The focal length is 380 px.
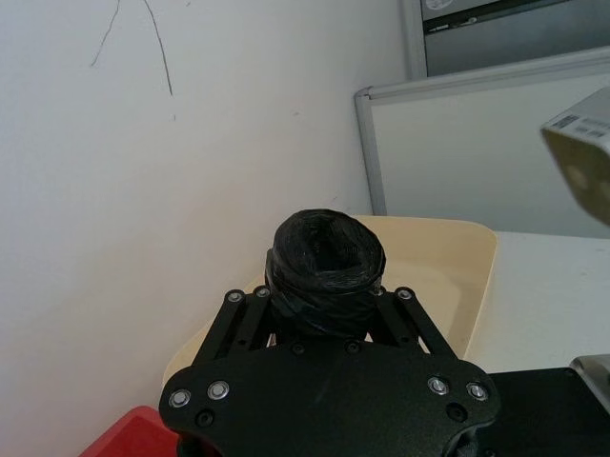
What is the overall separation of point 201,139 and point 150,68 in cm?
9.2

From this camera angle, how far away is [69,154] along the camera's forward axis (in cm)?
31.5

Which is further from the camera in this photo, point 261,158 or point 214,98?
point 261,158

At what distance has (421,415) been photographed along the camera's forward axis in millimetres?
94

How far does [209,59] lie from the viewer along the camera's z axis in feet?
1.391

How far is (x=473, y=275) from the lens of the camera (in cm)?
50.5

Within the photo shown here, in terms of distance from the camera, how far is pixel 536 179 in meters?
0.661

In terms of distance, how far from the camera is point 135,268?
38.3 centimetres

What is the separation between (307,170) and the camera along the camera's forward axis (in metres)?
0.627

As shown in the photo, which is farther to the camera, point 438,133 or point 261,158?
point 438,133

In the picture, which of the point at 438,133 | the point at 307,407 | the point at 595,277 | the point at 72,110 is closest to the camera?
the point at 307,407

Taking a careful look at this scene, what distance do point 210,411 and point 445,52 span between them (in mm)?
893

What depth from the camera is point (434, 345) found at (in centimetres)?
13.5

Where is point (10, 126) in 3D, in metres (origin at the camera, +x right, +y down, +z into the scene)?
(-0.222, -0.072, 0.278)

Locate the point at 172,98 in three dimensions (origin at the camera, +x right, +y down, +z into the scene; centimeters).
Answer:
(-14.0, -13.0, 39.2)

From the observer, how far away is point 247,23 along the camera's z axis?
46.5cm

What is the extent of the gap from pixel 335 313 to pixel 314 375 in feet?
0.099

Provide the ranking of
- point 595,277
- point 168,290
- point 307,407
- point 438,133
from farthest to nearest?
point 438,133 > point 595,277 > point 168,290 > point 307,407

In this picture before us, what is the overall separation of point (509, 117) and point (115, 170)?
60.3 centimetres

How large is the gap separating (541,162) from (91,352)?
0.713 m

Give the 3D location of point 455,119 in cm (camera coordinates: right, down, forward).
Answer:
(26.6, -18.5, 67.0)

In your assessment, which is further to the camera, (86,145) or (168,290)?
(168,290)

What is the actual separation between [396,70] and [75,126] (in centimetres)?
77.0
